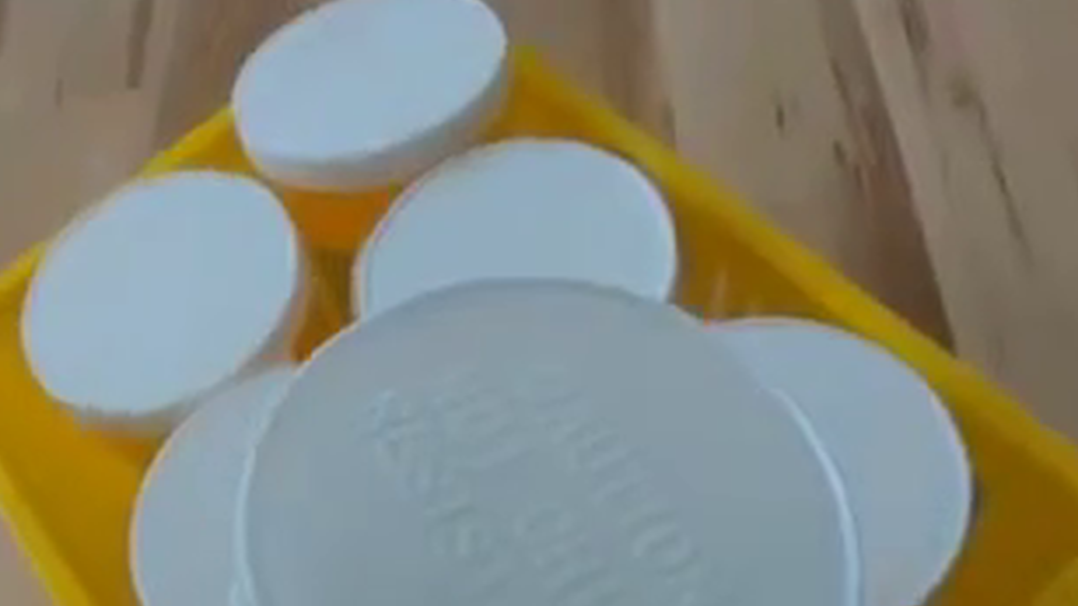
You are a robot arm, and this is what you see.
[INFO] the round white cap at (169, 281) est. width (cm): 4.4
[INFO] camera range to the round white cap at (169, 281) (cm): 17.0
